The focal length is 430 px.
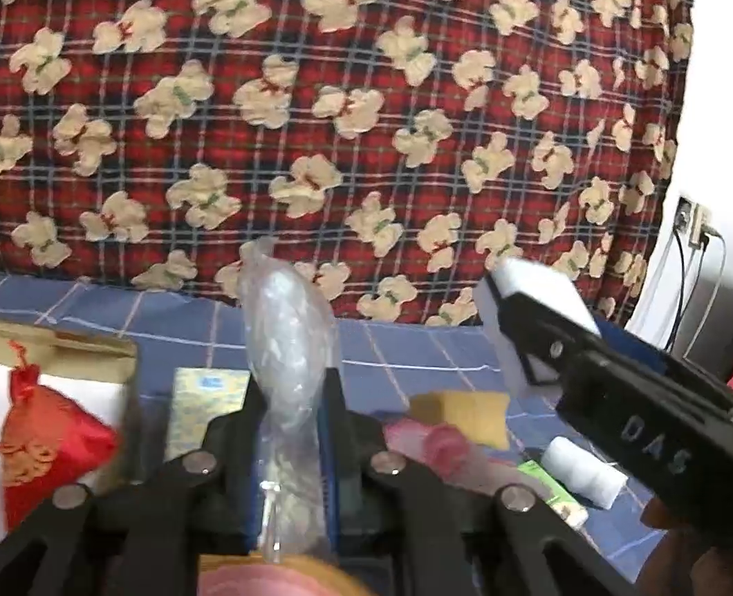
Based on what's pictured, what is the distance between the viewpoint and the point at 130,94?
33.1 cm

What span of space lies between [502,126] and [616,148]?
0.785 ft

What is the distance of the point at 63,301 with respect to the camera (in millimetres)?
363

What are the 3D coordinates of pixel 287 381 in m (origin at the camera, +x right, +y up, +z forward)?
(-0.020, -0.022, 0.106)

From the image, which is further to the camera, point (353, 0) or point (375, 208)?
point (375, 208)

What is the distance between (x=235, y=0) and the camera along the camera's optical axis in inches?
12.82

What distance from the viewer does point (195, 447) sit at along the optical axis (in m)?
0.191

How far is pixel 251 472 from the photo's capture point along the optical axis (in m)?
0.074

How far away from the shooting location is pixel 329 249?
0.492 metres

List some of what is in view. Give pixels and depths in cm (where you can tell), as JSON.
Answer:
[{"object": "clear bubble-wrap bag", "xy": [286, 334]}, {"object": "red plaid bear-print blanket", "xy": [238, 44], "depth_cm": 34.7}, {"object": "white roll", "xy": [583, 469], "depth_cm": 29.4}, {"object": "gold-green packet", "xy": [203, 404], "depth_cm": 22.3}, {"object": "yellow sponge", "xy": [466, 414], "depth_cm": 27.9}, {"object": "red satin pouch", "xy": [44, 442], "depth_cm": 15.1}]

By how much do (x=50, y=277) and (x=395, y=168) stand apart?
42.8cm

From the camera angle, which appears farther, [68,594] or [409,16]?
[409,16]

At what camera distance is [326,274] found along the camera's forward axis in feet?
1.659

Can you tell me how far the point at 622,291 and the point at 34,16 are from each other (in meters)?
0.906

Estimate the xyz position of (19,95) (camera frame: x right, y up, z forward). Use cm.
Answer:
(-34.5, 20.7, 28.4)

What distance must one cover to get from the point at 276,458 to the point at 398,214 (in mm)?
426

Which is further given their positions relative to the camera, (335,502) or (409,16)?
(409,16)

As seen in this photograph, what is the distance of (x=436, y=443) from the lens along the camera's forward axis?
0.200 m
